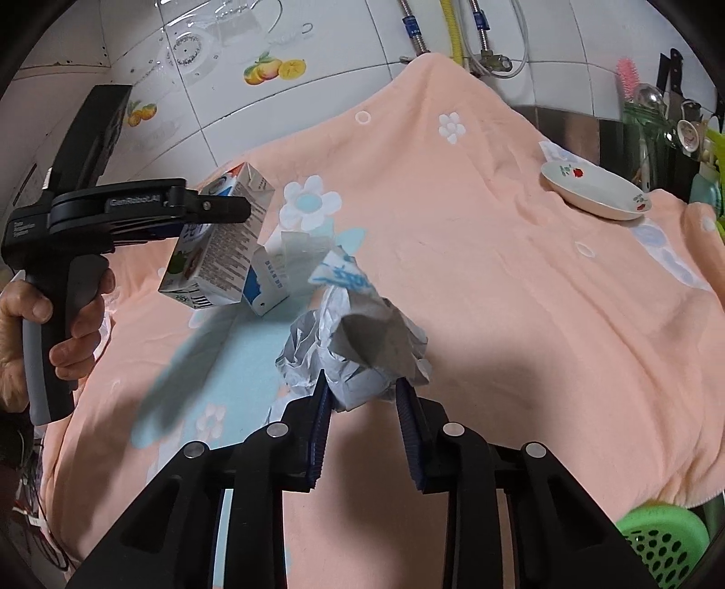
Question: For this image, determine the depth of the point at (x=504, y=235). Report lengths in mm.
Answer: Approx. 257 mm.

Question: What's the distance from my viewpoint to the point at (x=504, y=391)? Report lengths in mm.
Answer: Approx. 150 mm.

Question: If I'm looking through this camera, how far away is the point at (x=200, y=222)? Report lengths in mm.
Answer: Approx. 144 mm.

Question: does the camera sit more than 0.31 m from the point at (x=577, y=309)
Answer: No.

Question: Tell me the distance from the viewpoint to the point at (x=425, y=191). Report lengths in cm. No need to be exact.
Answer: Approx. 35 cm.

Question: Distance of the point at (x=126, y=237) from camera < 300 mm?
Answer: Yes.

